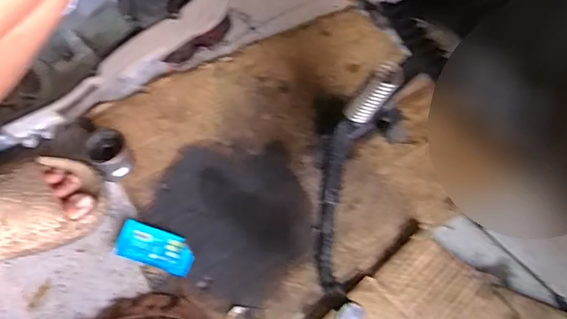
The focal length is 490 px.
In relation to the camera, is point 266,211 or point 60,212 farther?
point 266,211

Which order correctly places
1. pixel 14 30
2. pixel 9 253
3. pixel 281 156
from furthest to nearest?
pixel 281 156 → pixel 9 253 → pixel 14 30

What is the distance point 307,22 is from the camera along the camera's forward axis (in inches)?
31.84

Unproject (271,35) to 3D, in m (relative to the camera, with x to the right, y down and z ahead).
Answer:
(-0.020, -0.200, 0.789)

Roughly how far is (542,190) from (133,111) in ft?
1.841

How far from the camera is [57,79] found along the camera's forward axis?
0.662m

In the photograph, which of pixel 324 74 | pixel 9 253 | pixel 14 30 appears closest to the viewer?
pixel 14 30

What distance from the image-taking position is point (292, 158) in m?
0.645

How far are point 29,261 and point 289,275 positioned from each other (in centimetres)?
29.6

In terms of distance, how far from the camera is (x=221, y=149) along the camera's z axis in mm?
647

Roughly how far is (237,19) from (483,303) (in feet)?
1.825

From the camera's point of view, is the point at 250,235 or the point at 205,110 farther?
the point at 205,110

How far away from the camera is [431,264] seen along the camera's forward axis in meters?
0.578

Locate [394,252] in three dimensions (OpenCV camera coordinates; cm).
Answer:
(13.1, 11.0, 58.0)

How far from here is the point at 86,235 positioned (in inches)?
22.54

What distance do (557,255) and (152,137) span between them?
1.764 feet

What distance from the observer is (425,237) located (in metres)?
0.596

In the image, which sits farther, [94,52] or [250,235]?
[94,52]

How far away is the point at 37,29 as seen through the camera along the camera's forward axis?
1.060 ft

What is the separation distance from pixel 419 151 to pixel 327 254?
234 millimetres

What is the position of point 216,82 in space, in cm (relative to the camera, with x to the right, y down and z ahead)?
(-9.7, -11.2, 71.1)

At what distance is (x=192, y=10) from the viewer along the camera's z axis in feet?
2.057

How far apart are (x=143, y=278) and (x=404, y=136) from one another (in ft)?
1.277
